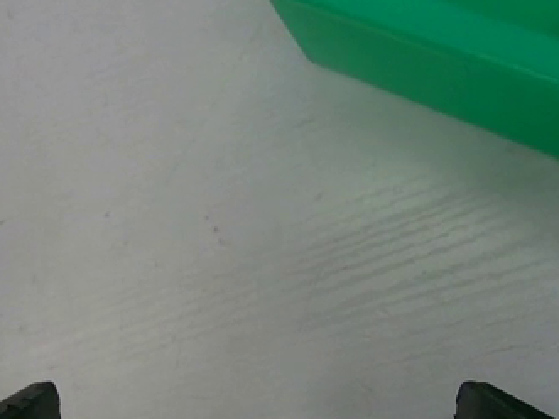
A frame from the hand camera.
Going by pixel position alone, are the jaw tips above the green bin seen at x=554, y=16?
no

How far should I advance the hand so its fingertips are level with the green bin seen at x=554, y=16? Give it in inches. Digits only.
4.4

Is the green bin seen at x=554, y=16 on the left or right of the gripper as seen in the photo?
right

